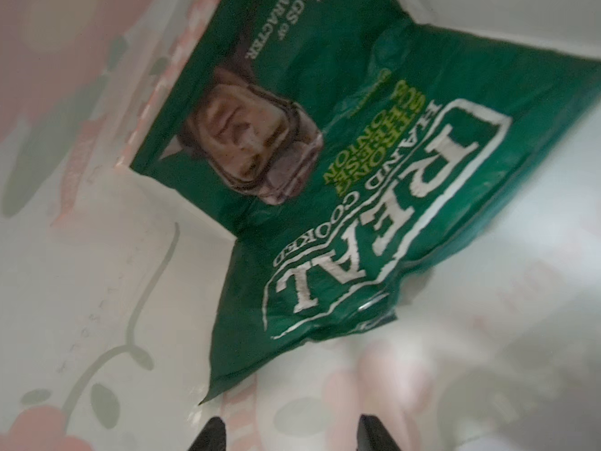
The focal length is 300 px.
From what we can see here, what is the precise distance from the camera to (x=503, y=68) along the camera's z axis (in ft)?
0.343

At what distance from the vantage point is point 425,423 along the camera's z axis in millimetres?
159

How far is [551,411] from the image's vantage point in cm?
13.2

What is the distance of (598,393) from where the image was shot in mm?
125

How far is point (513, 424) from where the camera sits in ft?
0.453
